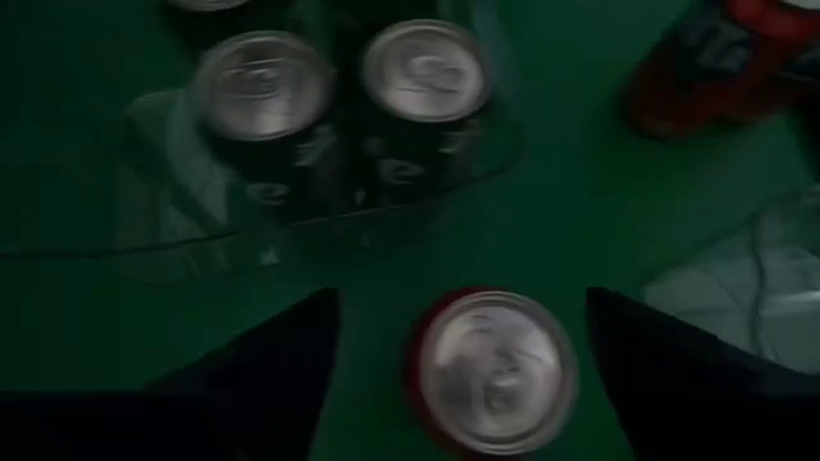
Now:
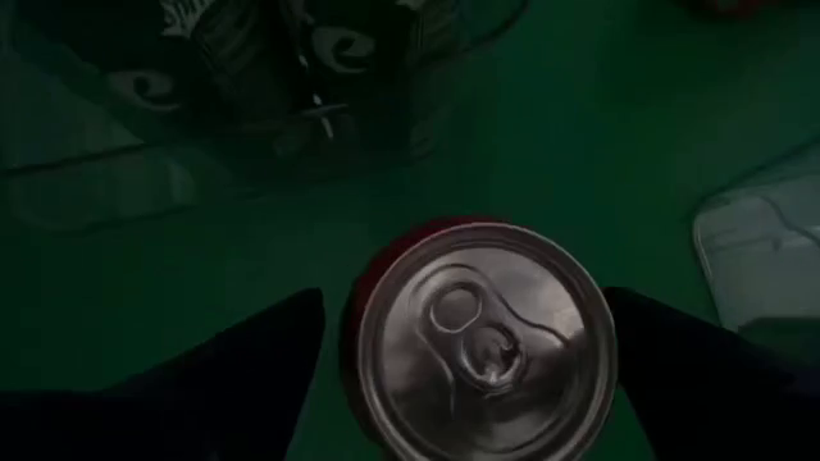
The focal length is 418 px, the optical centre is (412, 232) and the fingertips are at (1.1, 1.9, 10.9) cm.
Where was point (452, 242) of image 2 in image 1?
[474, 302]
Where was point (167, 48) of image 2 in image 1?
[293, 171]
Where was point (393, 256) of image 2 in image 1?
[435, 312]
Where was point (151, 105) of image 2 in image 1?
[266, 202]
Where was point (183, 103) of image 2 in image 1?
[287, 200]
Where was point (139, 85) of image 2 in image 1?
[265, 191]
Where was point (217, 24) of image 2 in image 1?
[325, 158]
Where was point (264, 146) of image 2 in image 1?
[326, 230]
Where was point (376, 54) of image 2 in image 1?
[423, 175]
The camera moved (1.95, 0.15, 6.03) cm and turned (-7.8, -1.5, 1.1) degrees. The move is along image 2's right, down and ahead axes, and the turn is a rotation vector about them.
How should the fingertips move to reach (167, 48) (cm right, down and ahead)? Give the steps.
Match in image 1: (293, 171)
Lens distortion: small
With the camera's turn undone = (293, 171) rotated by (7.8, 1.5, -1.1) degrees = (300, 114)
Parallax in x = 300 - 167 = 133 px
Pixels from centre = 300 - 412 = -112 px
Depth = (focal length × move right - pixels from centre × move ahead) / parallax = (418 × 1.95 - (-112) × 6.03) / 133 = (815.1 - (-675.36)) / 133 = 1490.46 / 133 = 11.2 cm
Right of the camera ≈ -6.7 cm
Down from the camera ≈ -5.0 cm
Offset = (right, down, depth) - fingertips = (-6.7, -5.0, 11.2) - (1.1, 1.9, 10.9) = (-7.8, -6.9, 0.3) cm
Is that point where the fingertips would close? no
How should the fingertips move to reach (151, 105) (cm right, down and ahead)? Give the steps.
Match in image 1: (266, 202)
Lens distortion: small
With the camera's turn undone = (266, 202) rotated by (7.8, 1.5, -1.1) degrees = (274, 147)
Parallax in x = 274 - 151 = 123 px
Pixels from centre = 274 - 412 = -138 px
Depth = (focal length × move right - pixels from centre × move ahead) / parallax = (418 × 1.95 - (-138) × 6.03) / 123 = (815.1 - (-832.14)) / 123 = 1647.24 / 123 = 13.4 cm
Right of the camera = (x - centre x) × depth / focal length = (151 - 412) × 13.4 / 418 = -8.4 cm
Down from the camera = (y - centre y) × depth / focal length = (105 - 232) × 13.4 / 418 = -4.1 cm
Offset = (right, down, depth) - fingertips = (-8.4, -4.1, 13.4) - (1.1, 1.9, 10.9) = (-9.5, -6.0, 2.5) cm
Is that point where the fingertips would close? no
